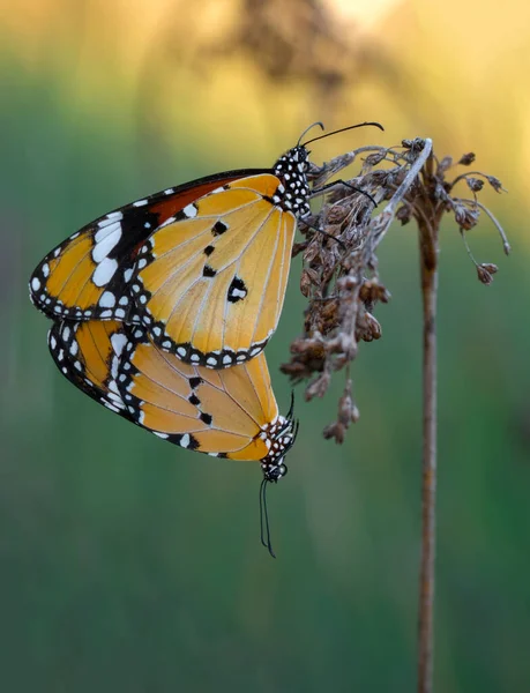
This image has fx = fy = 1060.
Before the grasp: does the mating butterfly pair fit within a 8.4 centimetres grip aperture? Yes.
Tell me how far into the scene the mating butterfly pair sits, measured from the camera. 15.9 centimetres.
